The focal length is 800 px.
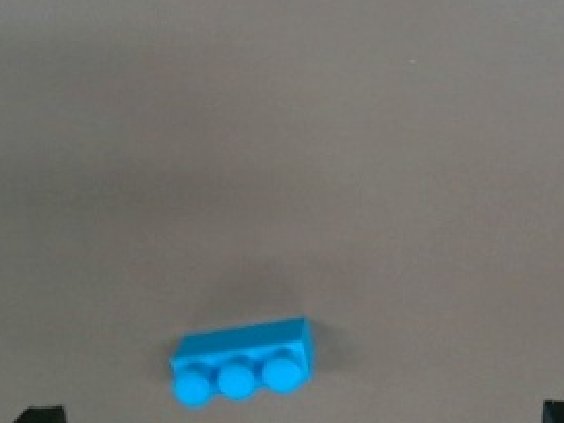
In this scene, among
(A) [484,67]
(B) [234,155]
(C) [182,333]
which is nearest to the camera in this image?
(A) [484,67]

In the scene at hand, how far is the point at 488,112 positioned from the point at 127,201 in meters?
0.27

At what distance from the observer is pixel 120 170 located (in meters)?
0.58

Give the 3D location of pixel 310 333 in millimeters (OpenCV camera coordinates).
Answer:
(23, 89, 614)

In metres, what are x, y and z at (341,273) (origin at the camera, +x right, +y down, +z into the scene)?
(0.045, 0.044, 0.595)

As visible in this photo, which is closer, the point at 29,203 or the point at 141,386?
the point at 29,203

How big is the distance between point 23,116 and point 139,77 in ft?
0.29

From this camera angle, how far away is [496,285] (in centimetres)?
58.6

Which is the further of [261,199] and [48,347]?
[48,347]

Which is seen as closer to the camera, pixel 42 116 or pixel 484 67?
pixel 484 67

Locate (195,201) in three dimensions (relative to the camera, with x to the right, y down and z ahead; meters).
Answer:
(-0.061, -0.009, 0.586)

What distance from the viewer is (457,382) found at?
0.62 meters

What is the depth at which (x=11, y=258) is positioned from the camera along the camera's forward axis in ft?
2.02

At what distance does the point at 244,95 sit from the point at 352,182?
9.7 cm

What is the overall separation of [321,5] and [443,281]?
0.22m

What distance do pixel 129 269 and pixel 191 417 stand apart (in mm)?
130

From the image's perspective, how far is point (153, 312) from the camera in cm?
62.0

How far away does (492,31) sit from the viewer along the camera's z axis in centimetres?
52.3

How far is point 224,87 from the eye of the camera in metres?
0.56

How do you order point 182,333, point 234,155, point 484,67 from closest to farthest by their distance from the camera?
point 484,67 → point 234,155 → point 182,333

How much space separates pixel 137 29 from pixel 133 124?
2.64 inches

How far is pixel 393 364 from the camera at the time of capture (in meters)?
0.62

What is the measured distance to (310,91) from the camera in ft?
1.80
